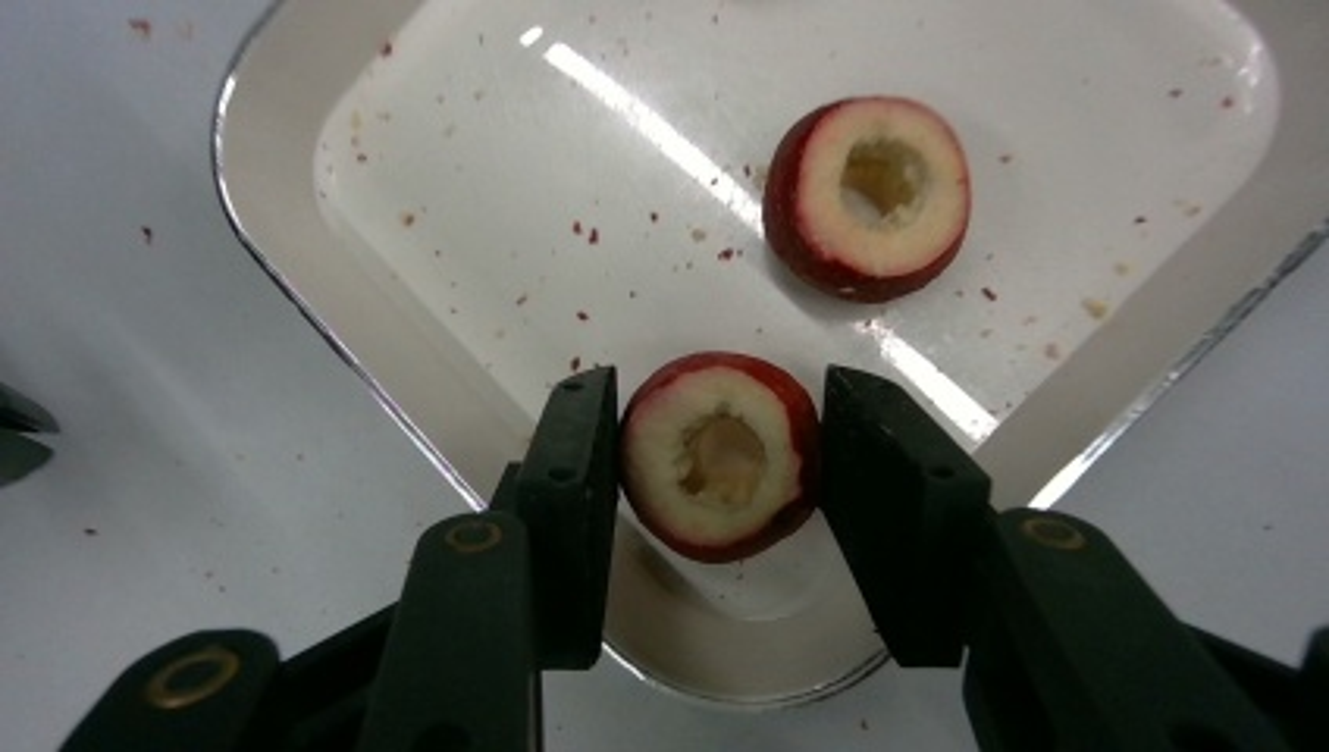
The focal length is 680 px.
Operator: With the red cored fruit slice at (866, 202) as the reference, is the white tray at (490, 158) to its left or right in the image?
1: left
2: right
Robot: 1
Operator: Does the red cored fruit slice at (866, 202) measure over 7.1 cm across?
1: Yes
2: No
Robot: 2
